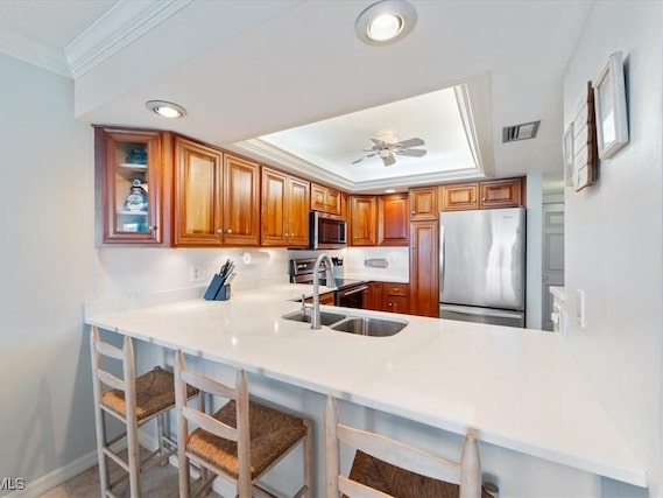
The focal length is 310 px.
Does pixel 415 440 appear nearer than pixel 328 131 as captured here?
Yes

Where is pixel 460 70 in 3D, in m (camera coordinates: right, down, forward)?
(0.54, -0.75, 1.32)

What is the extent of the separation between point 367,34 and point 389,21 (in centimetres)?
8

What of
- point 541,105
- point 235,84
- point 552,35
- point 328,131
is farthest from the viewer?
point 328,131

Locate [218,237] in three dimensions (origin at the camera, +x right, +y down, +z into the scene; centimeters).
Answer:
(-86, -9, 228)

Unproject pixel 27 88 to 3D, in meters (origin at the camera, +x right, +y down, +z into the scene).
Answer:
(-1.63, -0.86, 1.55)

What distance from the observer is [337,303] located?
3.45 meters

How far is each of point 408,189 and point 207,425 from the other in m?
3.44

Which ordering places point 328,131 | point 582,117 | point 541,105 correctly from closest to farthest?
point 582,117 → point 541,105 → point 328,131

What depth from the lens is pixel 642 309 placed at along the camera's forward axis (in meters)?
0.62

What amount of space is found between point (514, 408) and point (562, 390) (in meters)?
0.23

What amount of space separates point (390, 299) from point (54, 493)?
3.45 metres

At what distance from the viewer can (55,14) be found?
52.7 inches

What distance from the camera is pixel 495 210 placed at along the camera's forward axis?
3228mm

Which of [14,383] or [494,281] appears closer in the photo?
[14,383]

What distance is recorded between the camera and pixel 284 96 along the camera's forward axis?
151cm

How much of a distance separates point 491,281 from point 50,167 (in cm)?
366

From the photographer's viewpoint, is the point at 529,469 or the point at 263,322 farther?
the point at 263,322

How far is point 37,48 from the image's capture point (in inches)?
60.5

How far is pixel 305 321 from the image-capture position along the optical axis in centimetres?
209

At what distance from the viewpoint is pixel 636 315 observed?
648mm

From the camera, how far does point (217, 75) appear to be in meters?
1.31

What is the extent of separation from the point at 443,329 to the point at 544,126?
1383 mm
